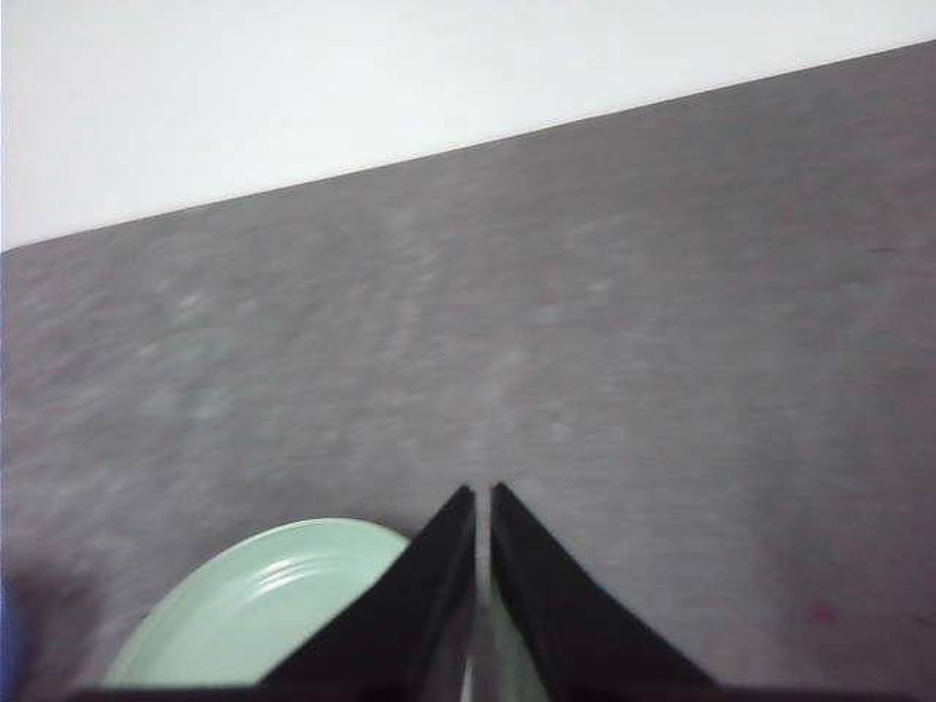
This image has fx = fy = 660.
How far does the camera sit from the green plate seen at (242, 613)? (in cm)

37.1cm

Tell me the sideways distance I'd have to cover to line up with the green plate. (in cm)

13.3cm left

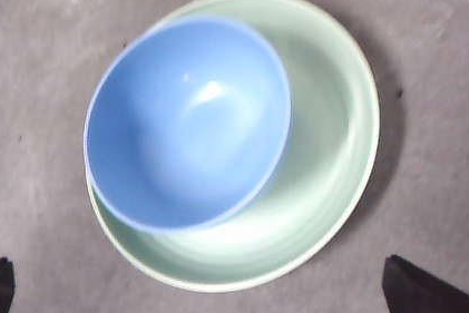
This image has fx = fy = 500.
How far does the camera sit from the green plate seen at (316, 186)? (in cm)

30.5cm

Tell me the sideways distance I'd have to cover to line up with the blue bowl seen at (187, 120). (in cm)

0.8cm left

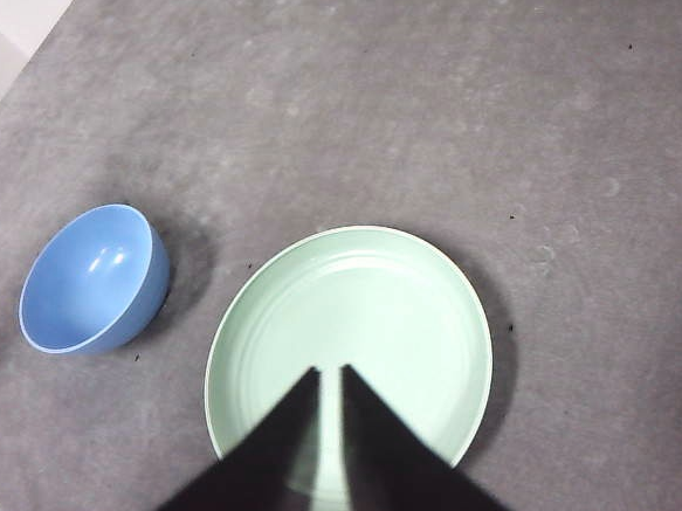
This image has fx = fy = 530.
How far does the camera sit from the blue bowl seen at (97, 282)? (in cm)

48.9cm

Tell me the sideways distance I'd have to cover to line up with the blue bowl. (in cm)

21.4cm left

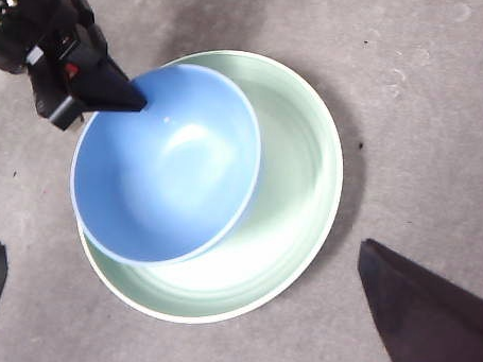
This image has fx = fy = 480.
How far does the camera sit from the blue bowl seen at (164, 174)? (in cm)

36.6cm

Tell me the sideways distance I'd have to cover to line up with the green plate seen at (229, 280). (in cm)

3.2cm right

